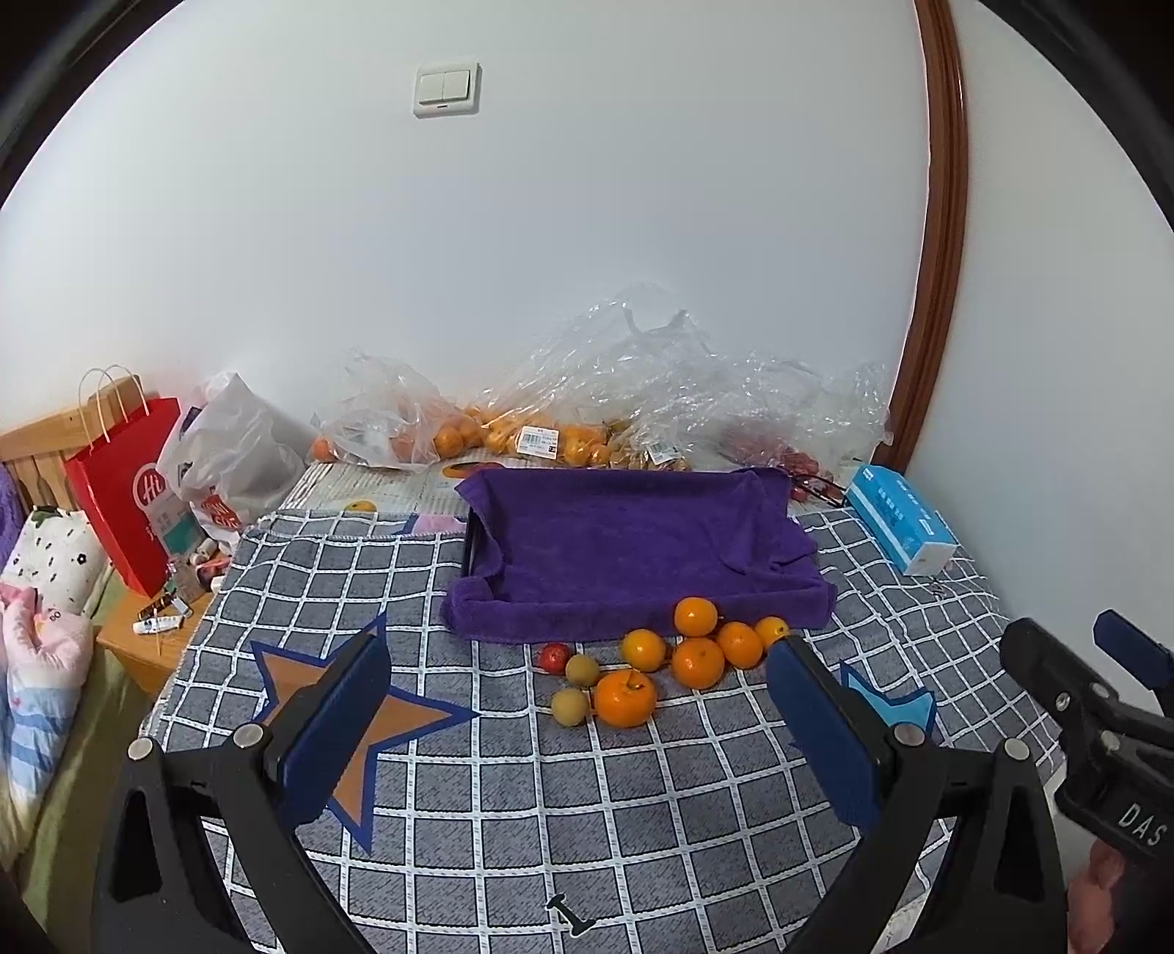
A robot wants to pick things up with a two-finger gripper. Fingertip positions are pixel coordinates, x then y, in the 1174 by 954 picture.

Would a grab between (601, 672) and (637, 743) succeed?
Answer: Yes

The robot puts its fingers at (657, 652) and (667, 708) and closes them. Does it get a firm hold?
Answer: No

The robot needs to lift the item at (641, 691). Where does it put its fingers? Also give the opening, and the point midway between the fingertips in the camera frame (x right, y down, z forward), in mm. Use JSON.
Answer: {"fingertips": [[619, 663], [638, 750]], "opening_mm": 74, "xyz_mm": [34, 137, 296]}

